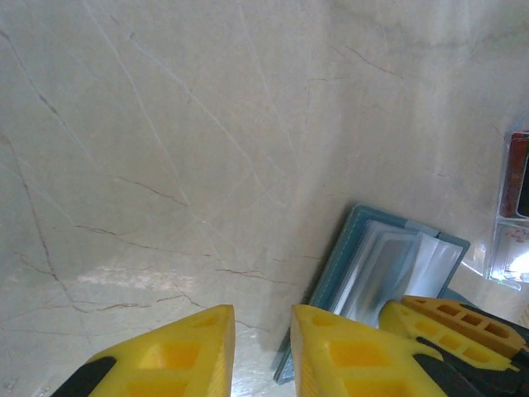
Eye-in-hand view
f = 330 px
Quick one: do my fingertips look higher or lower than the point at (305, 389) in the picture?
higher
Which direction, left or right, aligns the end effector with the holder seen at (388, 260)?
right
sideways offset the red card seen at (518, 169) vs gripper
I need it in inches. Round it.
right by 8 in
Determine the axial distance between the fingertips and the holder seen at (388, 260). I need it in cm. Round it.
8 cm
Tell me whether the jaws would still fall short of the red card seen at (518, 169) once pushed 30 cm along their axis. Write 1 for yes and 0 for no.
0
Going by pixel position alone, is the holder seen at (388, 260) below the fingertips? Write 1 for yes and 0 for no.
0
